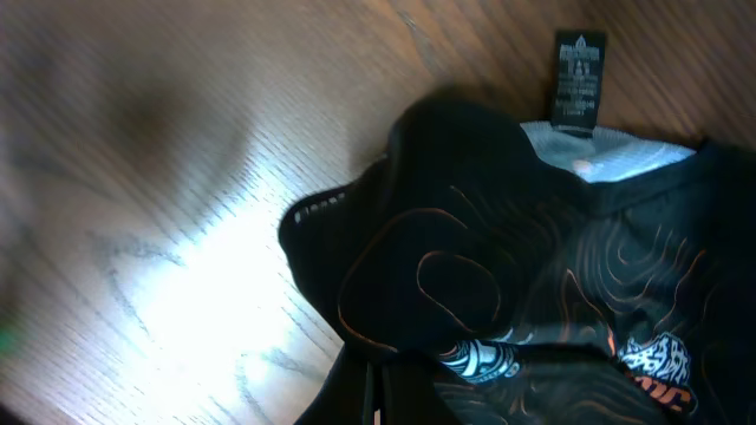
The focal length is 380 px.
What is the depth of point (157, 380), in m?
0.27
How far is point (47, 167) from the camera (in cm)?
23.7
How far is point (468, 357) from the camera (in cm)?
24.5
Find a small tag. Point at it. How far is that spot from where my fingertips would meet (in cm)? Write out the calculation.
Where the fingertips would meet: at (373, 351), depth ≈ 9.5 cm
Small tag: at (581, 45), depth ≈ 21.8 cm
Ahead = object depth - fingertip depth = 21.8 - 9.5 = 12.3 cm
Right of the fingertips ≈ 11.9 cm
Down from the fingertips ≈ -13.0 cm
Straight-line distance = √(ahead² + right² + down²) = √(12.3² + 11.9² + (-13.0)²) = 21.5 cm
